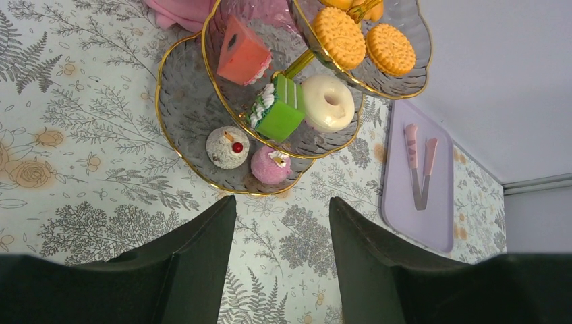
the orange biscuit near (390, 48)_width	4.5 cm
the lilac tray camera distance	59.3 cm
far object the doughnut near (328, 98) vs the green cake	the doughnut
